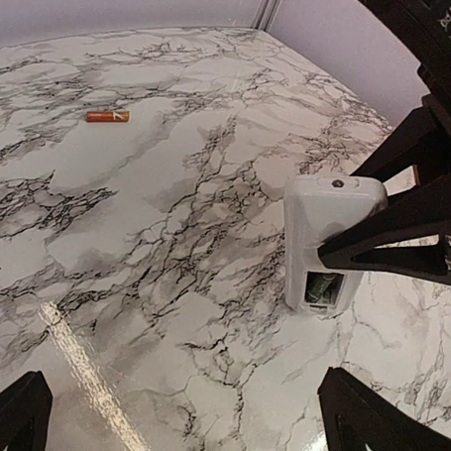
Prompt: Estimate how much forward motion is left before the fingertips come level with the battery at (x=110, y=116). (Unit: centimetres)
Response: approximately 27.2 centimetres

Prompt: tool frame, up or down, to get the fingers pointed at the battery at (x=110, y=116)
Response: up

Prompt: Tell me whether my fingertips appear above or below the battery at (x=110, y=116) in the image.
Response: below

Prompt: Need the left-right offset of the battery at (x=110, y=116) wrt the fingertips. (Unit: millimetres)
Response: left by 74 millimetres

